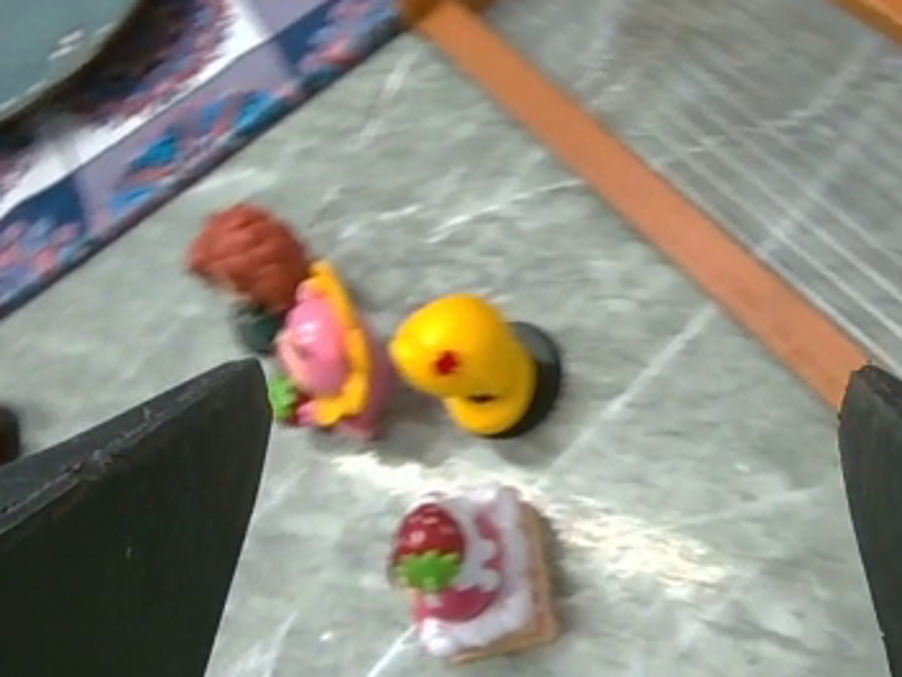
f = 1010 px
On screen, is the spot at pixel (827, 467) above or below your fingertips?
below
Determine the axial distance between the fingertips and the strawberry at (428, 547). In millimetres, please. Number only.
37
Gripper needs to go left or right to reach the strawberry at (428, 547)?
left
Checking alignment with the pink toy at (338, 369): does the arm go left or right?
left
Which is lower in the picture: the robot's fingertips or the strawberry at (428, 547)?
the strawberry at (428, 547)
